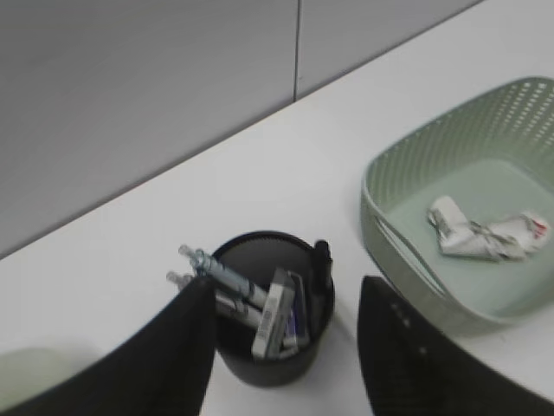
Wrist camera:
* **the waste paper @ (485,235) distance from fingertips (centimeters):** 28
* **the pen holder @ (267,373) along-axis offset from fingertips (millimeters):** 89
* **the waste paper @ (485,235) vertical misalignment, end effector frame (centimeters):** 8 down
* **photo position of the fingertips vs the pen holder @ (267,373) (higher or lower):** higher
